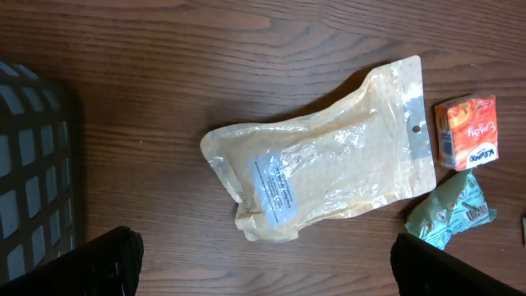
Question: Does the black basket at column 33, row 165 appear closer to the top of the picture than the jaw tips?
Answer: Yes.

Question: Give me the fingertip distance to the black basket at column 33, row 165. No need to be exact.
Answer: That's about 178 millimetres.

